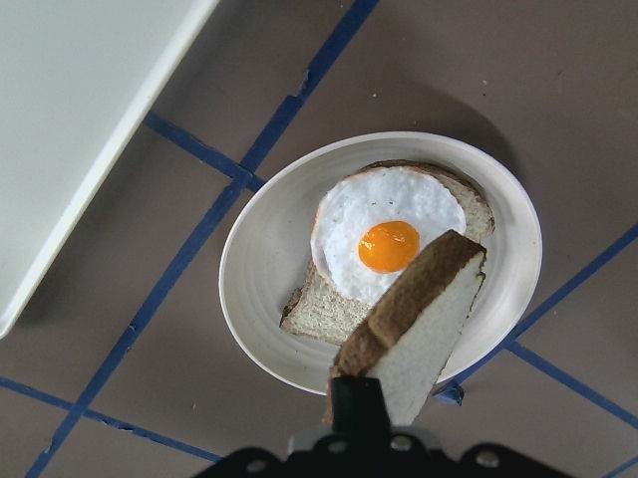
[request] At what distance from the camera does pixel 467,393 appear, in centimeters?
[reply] Approximately 38 centimeters.
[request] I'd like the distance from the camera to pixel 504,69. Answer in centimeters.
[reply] Approximately 25 centimeters.
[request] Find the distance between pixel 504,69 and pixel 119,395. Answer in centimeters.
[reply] Approximately 35 centimeters.
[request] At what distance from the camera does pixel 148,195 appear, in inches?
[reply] Approximately 11 inches.
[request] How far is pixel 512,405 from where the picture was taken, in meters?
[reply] Approximately 0.40 meters.
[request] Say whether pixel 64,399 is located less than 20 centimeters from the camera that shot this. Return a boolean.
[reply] False
